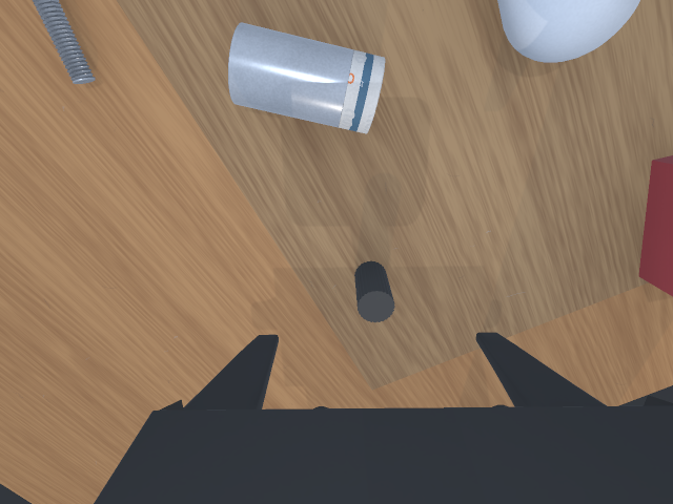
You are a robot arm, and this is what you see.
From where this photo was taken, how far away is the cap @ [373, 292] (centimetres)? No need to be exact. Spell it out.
fourteen centimetres
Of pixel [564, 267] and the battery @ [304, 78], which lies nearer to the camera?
the battery @ [304, 78]
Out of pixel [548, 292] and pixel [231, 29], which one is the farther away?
pixel [548, 292]
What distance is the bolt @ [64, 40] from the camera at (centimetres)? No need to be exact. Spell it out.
twelve centimetres
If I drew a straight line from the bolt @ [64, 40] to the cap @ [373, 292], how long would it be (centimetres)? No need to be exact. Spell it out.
fifteen centimetres
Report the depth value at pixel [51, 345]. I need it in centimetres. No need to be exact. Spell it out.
nineteen centimetres
